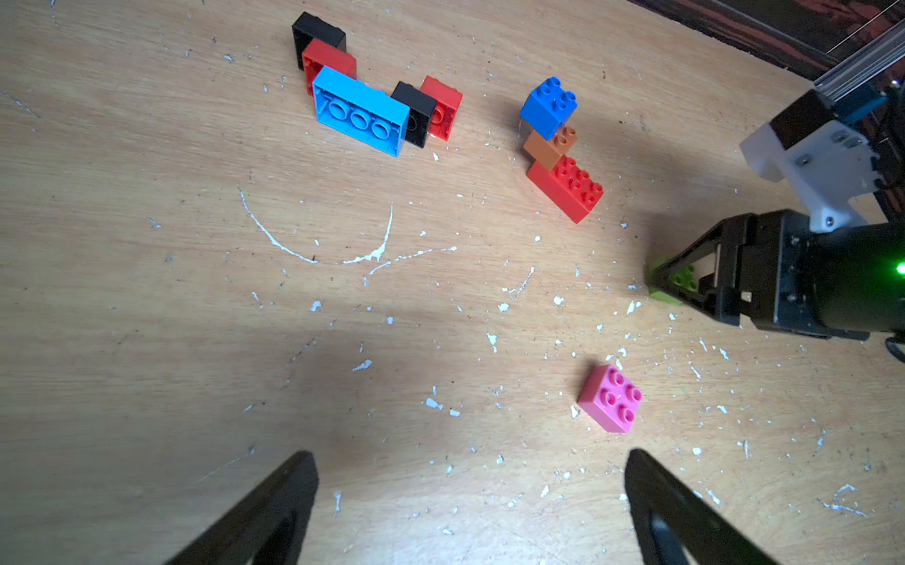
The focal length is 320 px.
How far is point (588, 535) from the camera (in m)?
0.204
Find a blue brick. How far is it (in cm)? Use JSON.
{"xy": [353, 108], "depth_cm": 23.3}
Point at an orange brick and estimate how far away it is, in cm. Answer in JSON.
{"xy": [545, 149], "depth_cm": 26.3}
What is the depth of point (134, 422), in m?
0.155
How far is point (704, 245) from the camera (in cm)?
23.5
